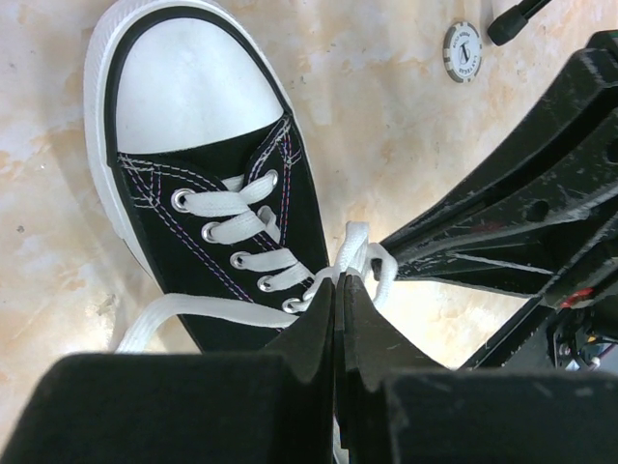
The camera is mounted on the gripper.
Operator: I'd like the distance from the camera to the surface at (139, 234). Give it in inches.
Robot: Approximately 6.5 in.
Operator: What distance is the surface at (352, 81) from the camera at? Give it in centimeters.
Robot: Estimated at 23.9 cm.
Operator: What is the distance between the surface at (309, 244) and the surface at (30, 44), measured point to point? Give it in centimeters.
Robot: Best guess: 13.6 cm.
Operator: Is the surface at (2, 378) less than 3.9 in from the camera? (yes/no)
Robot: No
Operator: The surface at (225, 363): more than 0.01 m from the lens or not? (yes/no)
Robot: Yes
